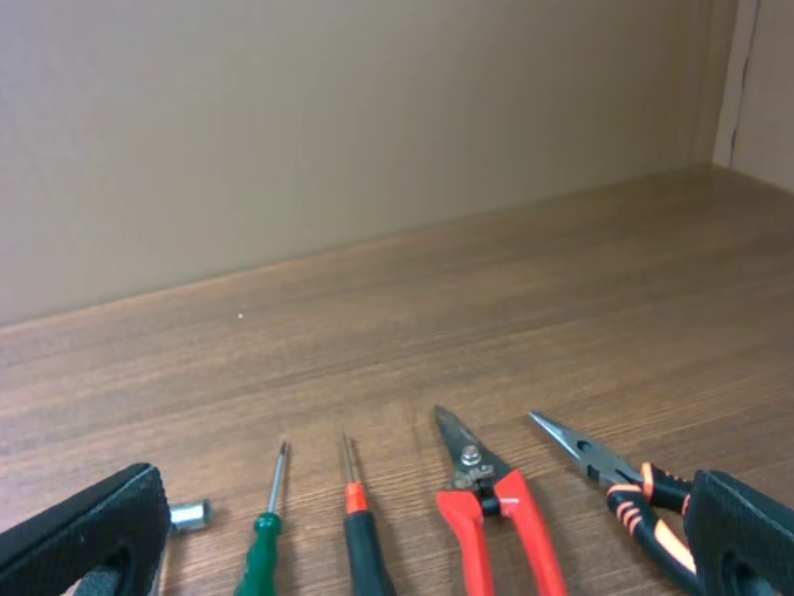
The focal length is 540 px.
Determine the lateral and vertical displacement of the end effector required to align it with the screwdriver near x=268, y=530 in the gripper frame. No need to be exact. Left 0.09 m / down 0.17 m
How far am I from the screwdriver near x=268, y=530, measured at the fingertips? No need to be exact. About 0.24 m
